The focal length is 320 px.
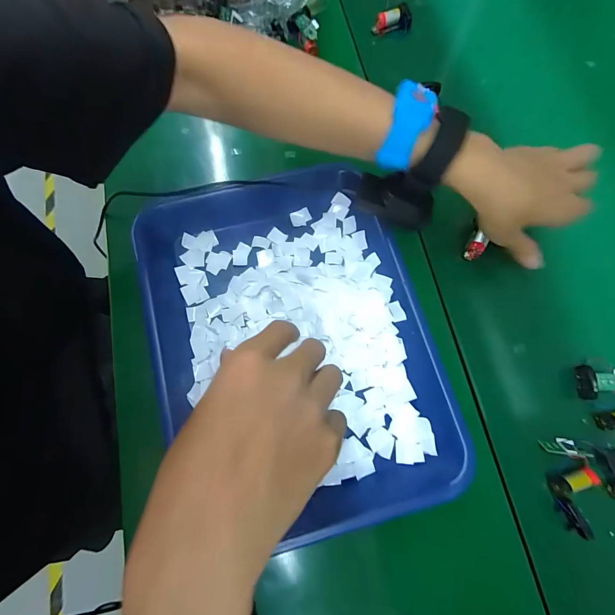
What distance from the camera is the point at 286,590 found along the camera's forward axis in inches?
13.33

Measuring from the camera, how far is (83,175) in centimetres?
26.1

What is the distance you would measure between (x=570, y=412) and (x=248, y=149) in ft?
1.61

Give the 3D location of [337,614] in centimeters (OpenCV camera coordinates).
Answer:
(3.1, 31.9, 31.7)

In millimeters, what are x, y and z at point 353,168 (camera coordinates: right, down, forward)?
(48, -147, 355)

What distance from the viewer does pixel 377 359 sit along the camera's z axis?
313 mm

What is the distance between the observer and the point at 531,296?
0.41 meters

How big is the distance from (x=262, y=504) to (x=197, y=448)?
0.04 m

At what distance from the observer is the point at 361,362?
31.3cm

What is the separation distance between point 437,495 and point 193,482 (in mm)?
220

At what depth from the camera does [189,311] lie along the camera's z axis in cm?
32.4

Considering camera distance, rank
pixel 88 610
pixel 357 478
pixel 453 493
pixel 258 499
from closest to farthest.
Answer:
pixel 258 499 → pixel 453 493 → pixel 357 478 → pixel 88 610

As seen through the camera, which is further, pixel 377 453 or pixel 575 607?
pixel 575 607

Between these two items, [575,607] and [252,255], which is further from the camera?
[575,607]

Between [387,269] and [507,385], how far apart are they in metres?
0.25

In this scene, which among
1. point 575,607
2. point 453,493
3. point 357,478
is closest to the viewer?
point 453,493

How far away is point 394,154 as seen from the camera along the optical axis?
255mm

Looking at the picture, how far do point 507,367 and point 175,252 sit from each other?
433 mm

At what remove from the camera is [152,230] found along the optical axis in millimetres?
332

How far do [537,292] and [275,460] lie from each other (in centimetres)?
41.3

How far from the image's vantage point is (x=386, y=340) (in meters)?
0.32

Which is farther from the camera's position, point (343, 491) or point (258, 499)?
point (343, 491)

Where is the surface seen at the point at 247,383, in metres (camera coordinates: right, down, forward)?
(-0.029, 0.037, 0.151)
